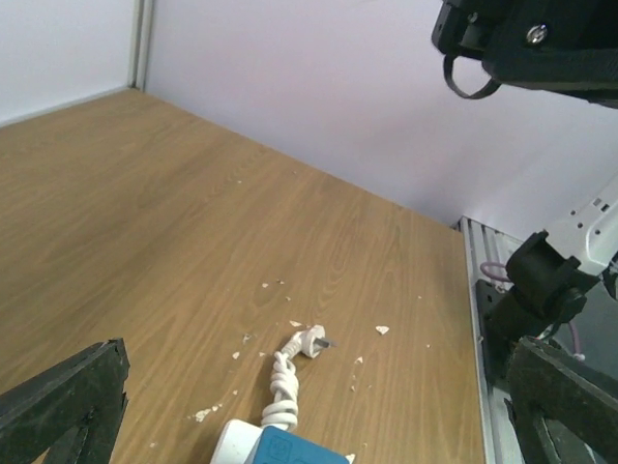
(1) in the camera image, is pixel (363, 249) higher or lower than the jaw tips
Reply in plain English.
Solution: Pixel (363, 249) is higher in the camera image.
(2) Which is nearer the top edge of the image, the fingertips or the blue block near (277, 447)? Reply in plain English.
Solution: The fingertips are nearer the top of the image than the blue block near (277, 447).
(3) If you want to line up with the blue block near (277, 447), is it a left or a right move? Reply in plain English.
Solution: In this image, the blue block near (277, 447) sits on the gripper's left.
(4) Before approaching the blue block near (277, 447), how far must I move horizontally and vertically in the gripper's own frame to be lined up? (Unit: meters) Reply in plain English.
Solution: To line the gripper up with the blue block near (277, 447) in its own frame, it should move 0.022 meters left and 0.158 meters down.
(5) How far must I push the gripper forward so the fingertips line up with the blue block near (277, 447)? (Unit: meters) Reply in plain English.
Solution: To be level with the blue block near (277, 447), the gripper must still advance 0.090 meters.
